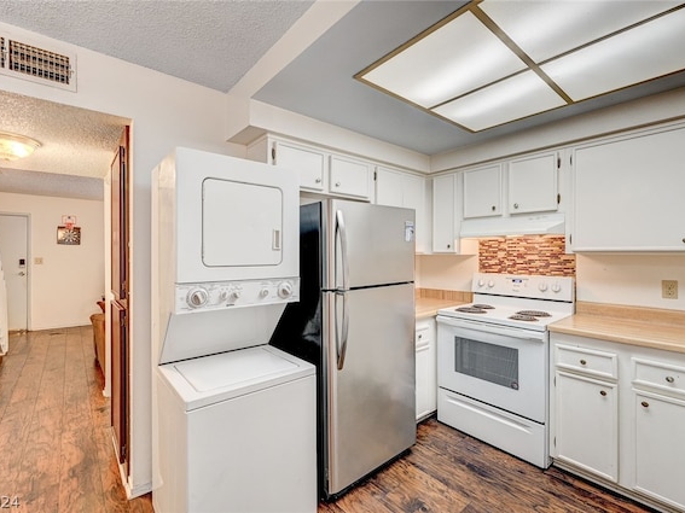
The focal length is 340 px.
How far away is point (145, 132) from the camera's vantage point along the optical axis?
6.59ft

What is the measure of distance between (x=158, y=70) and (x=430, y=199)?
8.17 feet

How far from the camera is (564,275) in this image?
2750 millimetres

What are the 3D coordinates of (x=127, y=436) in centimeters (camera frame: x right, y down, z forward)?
(-134, 112, 209)

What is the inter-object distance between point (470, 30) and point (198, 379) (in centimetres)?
188

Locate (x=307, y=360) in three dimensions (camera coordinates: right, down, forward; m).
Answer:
(-0.21, 0.62, 2.05)

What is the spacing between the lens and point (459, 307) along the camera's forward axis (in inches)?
119

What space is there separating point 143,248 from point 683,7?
2703mm

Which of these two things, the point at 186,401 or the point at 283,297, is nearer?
the point at 186,401

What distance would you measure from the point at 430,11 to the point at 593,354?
203cm

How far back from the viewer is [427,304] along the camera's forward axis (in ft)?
10.6

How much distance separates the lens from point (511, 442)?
2.38 m

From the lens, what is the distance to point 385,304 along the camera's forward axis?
221 cm

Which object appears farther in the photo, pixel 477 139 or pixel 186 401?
pixel 477 139

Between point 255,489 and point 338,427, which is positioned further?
point 338,427

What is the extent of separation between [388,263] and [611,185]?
1.56 m

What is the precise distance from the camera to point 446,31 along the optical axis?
4.73 ft

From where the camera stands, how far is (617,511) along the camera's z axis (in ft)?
6.27

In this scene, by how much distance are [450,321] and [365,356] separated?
3.14ft

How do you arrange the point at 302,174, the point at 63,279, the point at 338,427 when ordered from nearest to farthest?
1. the point at 338,427
2. the point at 302,174
3. the point at 63,279

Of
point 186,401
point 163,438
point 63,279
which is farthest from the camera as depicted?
point 63,279

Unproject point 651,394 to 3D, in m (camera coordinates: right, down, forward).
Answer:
(1.64, 0.73, 1.89)

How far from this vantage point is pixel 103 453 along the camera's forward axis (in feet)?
7.85
